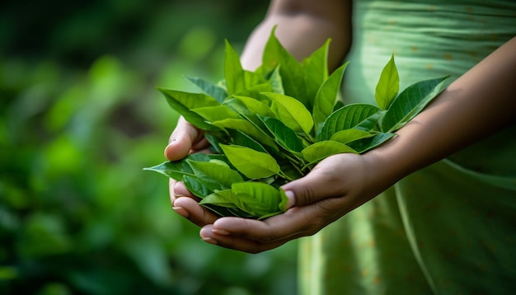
Tell me how far into the scene the bunch of green leaves at <282, 126> sits, measured from the camera. I need it in inches. Just the number. -> 26.5
What depth does the camera see the spot at pixel <396, 137> at, in inches? Just the number. -> 26.4
please estimate depth for the spot at pixel <441, 227>
I need it in inches. Just the number. -> 30.2
Distance, the bunch of green leaves at <282, 126> to the spot at pixel <314, 82>, in inches? Just the number. -> 3.4
Please give distance of the spot at pixel <279, 61> from the spot at pixel <441, 227>. I need it in inches. Just the number. -> 8.1
Estimate the camera's range to the spot at pixel <314, 82>. I need it in inches. Just the number. -> 29.4
